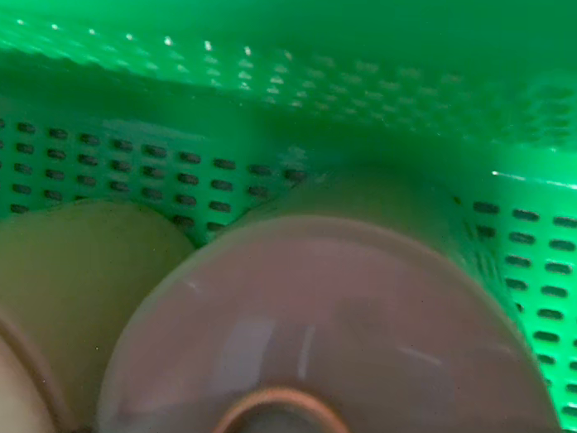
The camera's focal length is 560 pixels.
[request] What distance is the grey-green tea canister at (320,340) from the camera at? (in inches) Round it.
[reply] The grey-green tea canister at (320,340) sits about 3 inches away.
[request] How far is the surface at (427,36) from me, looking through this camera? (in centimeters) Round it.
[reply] I'd say 8 centimeters.
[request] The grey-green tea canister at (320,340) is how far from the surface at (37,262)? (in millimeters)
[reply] 77 millimeters
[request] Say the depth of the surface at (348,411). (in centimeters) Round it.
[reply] I'd say 8 centimeters.
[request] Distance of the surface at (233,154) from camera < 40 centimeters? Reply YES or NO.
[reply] YES
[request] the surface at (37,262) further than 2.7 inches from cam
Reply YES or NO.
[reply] YES
